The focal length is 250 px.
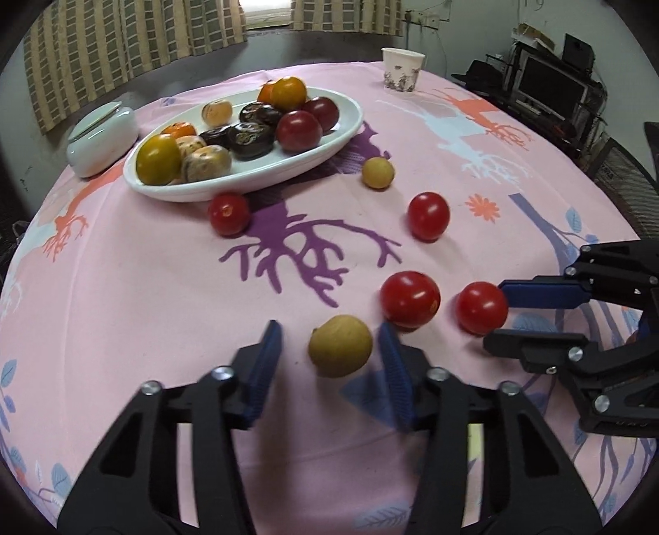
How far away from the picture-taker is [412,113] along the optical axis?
0.992 feet

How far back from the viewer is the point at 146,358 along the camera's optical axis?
0.109m

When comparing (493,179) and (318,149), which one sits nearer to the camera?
(318,149)

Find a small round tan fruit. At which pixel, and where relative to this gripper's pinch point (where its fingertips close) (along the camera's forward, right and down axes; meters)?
(341, 345), offset (-0.028, 0.005, 0.001)

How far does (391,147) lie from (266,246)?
170 millimetres

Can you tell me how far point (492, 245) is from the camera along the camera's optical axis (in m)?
0.160

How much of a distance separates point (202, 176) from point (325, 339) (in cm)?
14.4

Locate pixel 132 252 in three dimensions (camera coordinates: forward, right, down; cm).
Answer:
(15.3, -15.3, -0.7)

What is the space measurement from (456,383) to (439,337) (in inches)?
2.22

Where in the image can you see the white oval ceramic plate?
[264, 166]

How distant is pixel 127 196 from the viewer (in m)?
0.195

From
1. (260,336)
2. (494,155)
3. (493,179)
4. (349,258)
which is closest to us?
(260,336)

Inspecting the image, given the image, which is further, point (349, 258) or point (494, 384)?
point (349, 258)

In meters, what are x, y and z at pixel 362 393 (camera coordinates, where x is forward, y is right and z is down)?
(0.107, 0.016, 0.062)

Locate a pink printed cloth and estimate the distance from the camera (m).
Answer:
[164,288], 0.137 m

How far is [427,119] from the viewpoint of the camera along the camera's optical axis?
290 millimetres

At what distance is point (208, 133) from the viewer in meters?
0.202

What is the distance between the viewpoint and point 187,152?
17.4 cm

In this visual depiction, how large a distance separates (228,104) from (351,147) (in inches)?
6.75

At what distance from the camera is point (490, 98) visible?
936 millimetres
